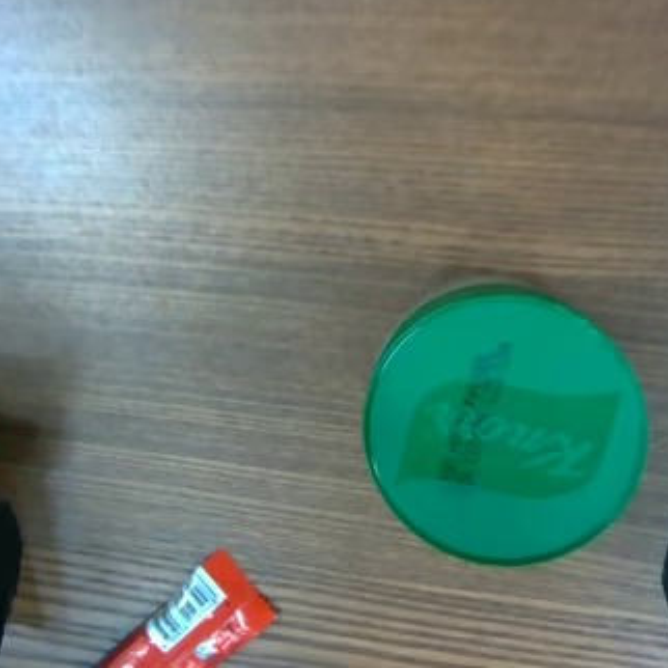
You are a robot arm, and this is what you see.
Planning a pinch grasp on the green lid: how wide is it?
2.5 inches.

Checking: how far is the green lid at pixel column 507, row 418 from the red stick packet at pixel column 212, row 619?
6.6 inches.

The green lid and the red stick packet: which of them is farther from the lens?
The red stick packet.

